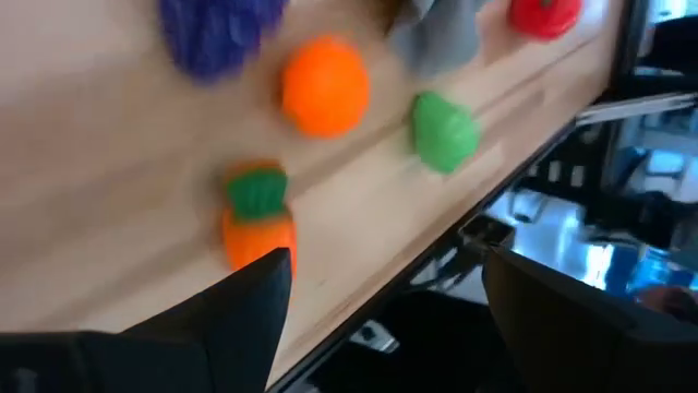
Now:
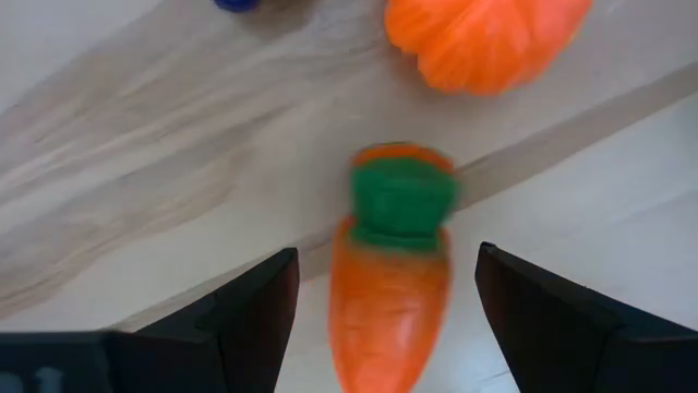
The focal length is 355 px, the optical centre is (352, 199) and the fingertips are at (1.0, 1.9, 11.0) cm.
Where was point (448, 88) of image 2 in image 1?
[310, 133]
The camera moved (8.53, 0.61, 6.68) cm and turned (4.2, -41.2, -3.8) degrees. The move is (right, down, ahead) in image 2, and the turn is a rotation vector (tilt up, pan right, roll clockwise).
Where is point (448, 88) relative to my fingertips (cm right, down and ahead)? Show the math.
In image 1: (310, 133)
Lens distortion: small
With the camera's turn undone = (310, 133) rotated by (-4.2, 41.2, 3.8) degrees = (599, 157)
Parallax in x = 599 - 448 = 151 px
Pixels from centre = 599 - 352 = 247 px
Depth = (focal length * move right - pixels from centre * move ahead) / parallax = (355 * 8.53 - 247 * 6.68) / 151 = (3028.15 - 1649.96) / 151 = 1378.19 / 151 = 9.1 cm
Right of the camera = (x - centre x) * depth / focal length = (448 - 352) * 9.1 / 355 = 2.5 cm
Down from the camera = (y - centre y) * depth / focal length = (88 - 199) * 9.1 / 355 = -2.8 cm
Offset = (right, down, depth) - fingertips = (2.5, -2.8, 9.1) - (1.0, 1.9, 11.0) = (1.5, -4.7, -1.9) cm
Would closing now pinch that exact spot? no
